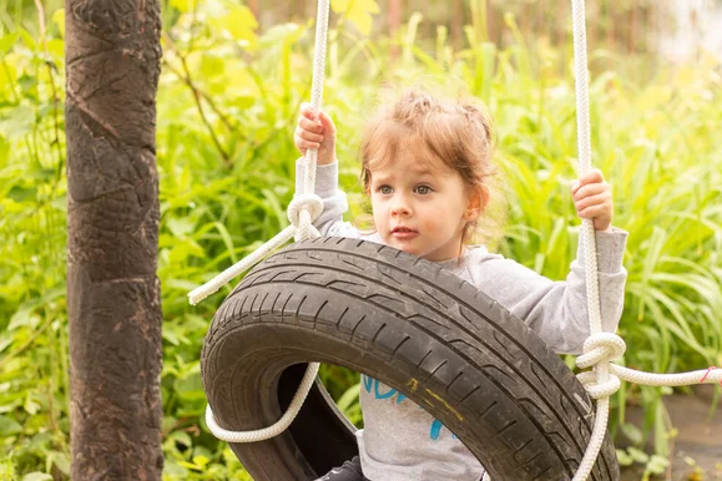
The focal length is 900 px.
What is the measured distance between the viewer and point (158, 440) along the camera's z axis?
81.6 inches

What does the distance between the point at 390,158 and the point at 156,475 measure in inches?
36.7

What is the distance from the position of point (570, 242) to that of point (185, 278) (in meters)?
1.41

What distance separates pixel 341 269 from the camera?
154 cm

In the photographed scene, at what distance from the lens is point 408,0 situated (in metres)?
8.41

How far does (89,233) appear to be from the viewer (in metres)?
1.93

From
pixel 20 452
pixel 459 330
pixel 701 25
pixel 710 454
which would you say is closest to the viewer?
pixel 459 330

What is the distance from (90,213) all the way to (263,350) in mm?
544

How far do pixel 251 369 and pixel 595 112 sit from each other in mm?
2843

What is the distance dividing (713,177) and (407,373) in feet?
10.4

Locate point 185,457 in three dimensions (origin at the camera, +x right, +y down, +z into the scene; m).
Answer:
(-0.58, 0.72, 2.97)

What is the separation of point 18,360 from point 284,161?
4.18 ft

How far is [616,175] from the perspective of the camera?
379 centimetres

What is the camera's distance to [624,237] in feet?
5.31

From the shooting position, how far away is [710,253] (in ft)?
12.1

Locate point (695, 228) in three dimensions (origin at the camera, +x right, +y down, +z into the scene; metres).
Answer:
(1.36, -0.05, 3.65)

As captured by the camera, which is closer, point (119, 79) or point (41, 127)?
point (119, 79)

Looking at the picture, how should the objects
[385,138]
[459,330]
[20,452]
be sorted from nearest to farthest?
[459,330] < [385,138] < [20,452]

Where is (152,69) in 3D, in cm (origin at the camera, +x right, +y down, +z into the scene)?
(-45, -37, 196)

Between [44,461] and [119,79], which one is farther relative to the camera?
[44,461]

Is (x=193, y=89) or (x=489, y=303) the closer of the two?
(x=489, y=303)

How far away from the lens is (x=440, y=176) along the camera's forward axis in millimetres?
1762

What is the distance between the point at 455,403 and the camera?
143cm
